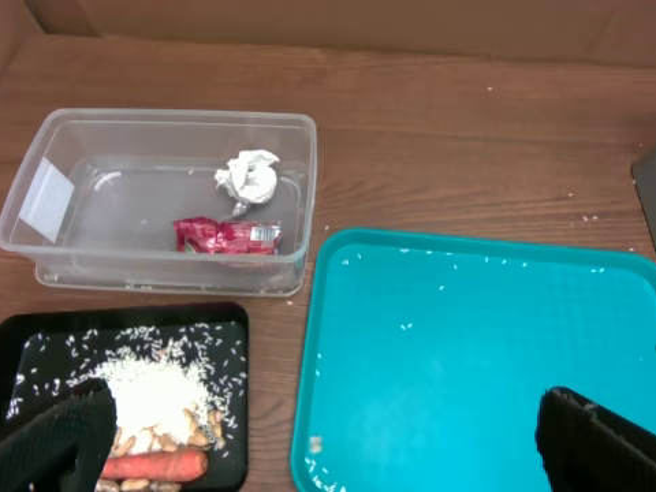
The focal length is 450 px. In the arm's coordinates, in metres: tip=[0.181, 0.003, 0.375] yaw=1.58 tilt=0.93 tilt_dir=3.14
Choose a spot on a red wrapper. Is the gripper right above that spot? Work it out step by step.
Red wrapper: pixel (207, 237)
Spot straight below the gripper: (319, 458)
Error right in the image ≈ -0.132 m
Error up in the image ≈ 0.227 m
Image right, in the arm's axes = (cos(yaw), sin(yaw)) = (cos(1.58), sin(1.58)) = (-0.009, 1.000)
Image up, in the arm's axes = (-sin(yaw), cos(yaw)) = (-1.000, -0.009)
Move = error right * image right + error up * image up = -0.132 * (-0.009, 1.000) + 0.227 * (-1.000, -0.009) = (-0.226, -0.134) m
Goal = tip + move = (0.181, 0.003) + (-0.226, -0.134) = (-0.045, -0.131) m
Distance to move = sqrt((-0.226)^2 + (-0.134)^2) = 0.263 m
Lined up (within 0.02 m)? 0.263 >= 0.02, so no
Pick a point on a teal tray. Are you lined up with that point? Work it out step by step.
Teal tray: pixel (461, 323)
Spot straight below the gripper: (319, 458)
Error right in the image ≈ 0.156 m
Error up in the image ≈ 0.139 m
Image right, in the arm's axes = (cos(yaw), sin(yaw)) = (cos(1.58), sin(1.58)) = (-0.009, 1.000)
Image up, in the arm's axes = (-sin(yaw), cos(yaw)) = (-1.000, -0.009)
Move = error right * image right + error up * image up = 0.156 * (-0.009, 1.000) + 0.139 * (-1.000, -0.009) = (-0.140, 0.155) m
Goal = tip + move = (0.181, 0.003) + (-0.140, 0.155) = (0.041, 0.158) m
Distance to move = sqrt((-0.140)^2 + 0.155^2) = 0.209 m
Lined up (within 0.02 m)? 0.209 >= 0.02, so no
